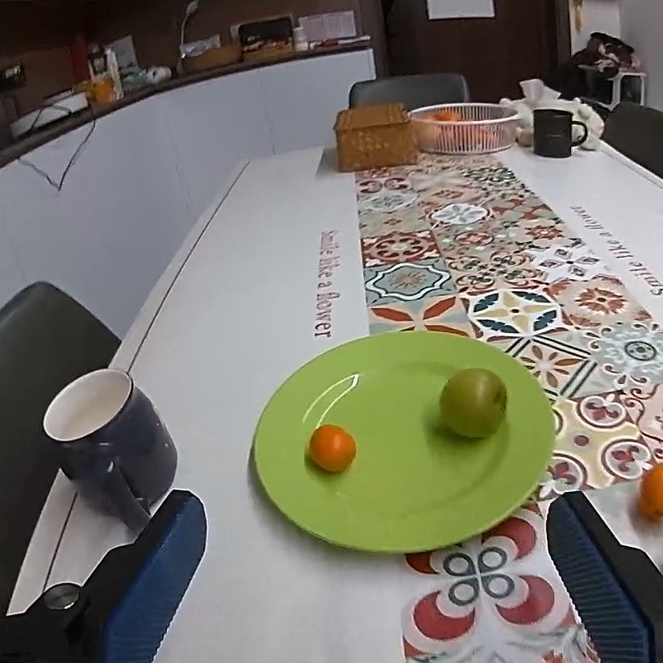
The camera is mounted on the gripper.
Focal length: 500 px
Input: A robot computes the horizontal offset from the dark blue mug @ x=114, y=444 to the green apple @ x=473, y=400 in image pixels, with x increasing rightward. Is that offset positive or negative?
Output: positive
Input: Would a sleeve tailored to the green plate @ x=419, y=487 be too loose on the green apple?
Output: yes
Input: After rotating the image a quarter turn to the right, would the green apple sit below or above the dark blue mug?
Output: below
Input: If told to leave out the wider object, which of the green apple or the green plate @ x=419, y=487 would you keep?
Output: the green apple
